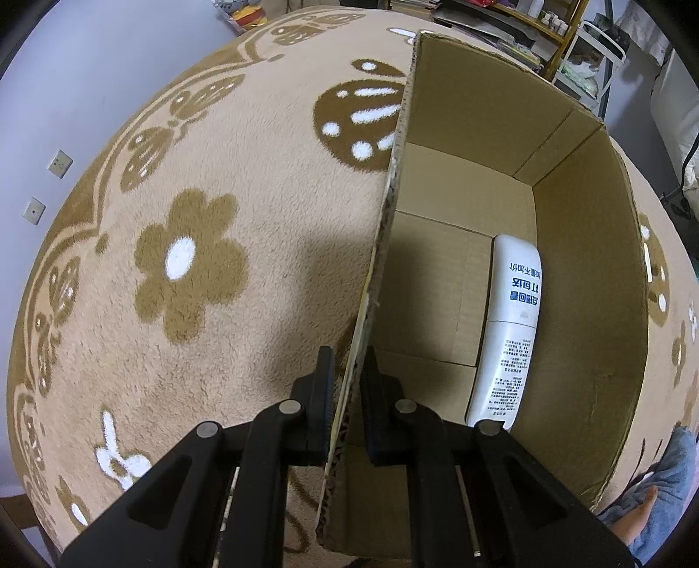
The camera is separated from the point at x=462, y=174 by 19.3 cm.
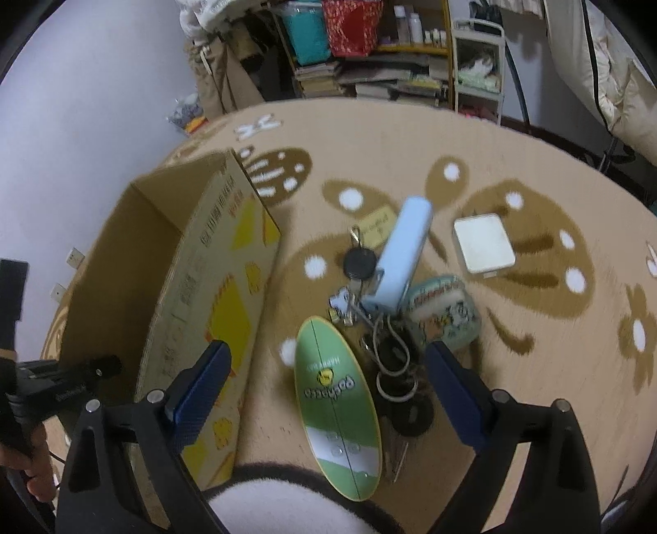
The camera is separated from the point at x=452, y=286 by 16.6 cm.
